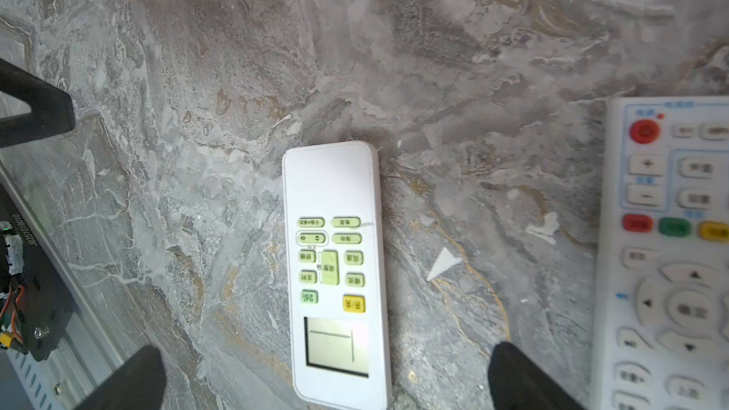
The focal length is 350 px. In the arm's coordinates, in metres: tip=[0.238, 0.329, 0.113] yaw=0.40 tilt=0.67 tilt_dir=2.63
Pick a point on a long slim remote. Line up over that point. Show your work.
Long slim remote: pixel (694, 280)
Going straight down, the gripper lands at: (404, 274)
Error right in the picture: about 0.106 m
Error up in the picture: about 0.013 m
Picture right, in the arm's axes = (cos(yaw), sin(yaw)) = (cos(0.40), sin(0.40)) = (0.921, 0.389)
Picture up, in the arm's axes = (-sin(yaw), cos(yaw)) = (-0.389, 0.921)
Move = error right * picture right + error up * picture up = 0.106 * (0.921, 0.389) + 0.013 * (-0.389, 0.921) = (0.093, 0.053) m
Goal = tip + move = (0.238, 0.329) + (0.093, 0.053) = (0.331, 0.382) m
Length of the move = sqrt(0.093^2 + 0.053^2) = 0.107 m
Lined up before moving (within 0.02 m)? 0.107 >= 0.02, so no
